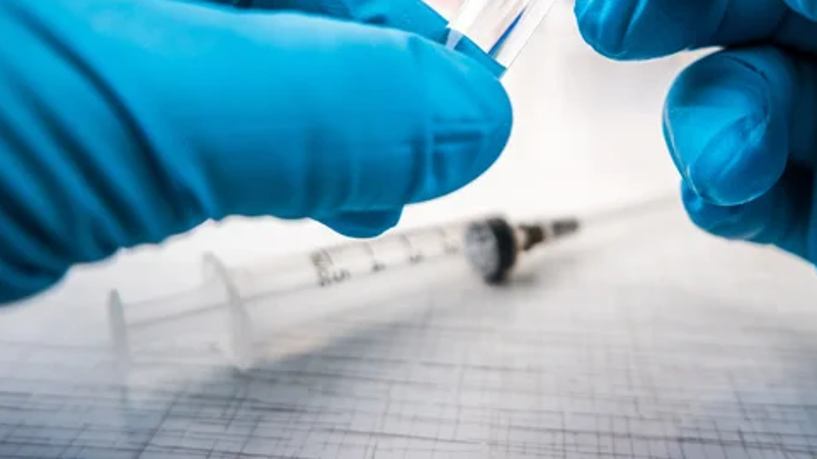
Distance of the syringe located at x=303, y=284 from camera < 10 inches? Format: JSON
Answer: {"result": true}
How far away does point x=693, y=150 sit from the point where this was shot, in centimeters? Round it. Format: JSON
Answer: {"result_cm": 15}
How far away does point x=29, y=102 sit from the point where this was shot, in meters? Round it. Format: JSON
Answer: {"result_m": 0.11}
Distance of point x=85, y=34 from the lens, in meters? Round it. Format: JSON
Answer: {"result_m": 0.11}
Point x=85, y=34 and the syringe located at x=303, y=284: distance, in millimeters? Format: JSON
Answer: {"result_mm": 84}
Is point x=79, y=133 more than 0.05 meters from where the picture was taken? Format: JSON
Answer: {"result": true}
